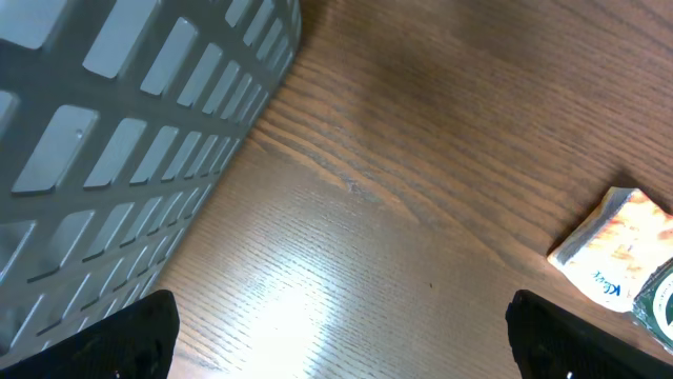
From where this photo was taken, how far away is the grey basket near x=141, y=78, in cm? -> 11.5
From where this photo was taken, how far away is the crinkled snack bag near x=617, y=247, in cm? -> 23.3
Exercise: find the lateral displacement from the fingertips to the crinkled snack bag near x=617, y=247. I need it in cm. Use signs: + is right. -> +19.3
I need to center on the grey basket near x=141, y=78. Shift left or right? -> left
wrist cam says up or down from the gripper's centerline for the grey basket near x=141, y=78? -> up
